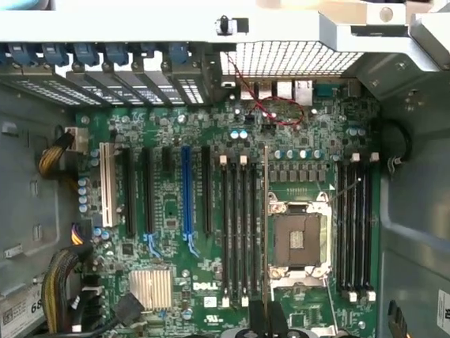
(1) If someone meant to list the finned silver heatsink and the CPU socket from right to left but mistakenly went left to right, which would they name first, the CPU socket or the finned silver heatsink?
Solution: the finned silver heatsink
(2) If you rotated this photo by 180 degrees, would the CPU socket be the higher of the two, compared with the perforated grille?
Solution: yes
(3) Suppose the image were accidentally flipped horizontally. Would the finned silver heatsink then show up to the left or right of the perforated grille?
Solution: right
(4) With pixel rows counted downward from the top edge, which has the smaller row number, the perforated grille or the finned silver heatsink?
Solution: the perforated grille
